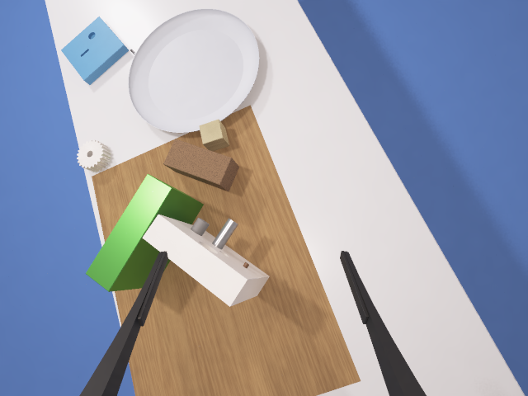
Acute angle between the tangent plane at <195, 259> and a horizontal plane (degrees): 0
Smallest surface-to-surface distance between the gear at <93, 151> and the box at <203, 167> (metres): 0.15
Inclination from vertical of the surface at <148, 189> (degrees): 90
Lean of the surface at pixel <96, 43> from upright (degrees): 89
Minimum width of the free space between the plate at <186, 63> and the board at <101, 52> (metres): 0.04
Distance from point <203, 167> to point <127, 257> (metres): 0.18
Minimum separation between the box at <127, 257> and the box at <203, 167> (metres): 0.03
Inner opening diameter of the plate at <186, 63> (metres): 0.28
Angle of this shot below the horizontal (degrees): 73
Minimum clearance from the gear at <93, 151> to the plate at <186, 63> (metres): 0.09
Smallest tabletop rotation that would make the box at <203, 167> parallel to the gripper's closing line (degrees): 23
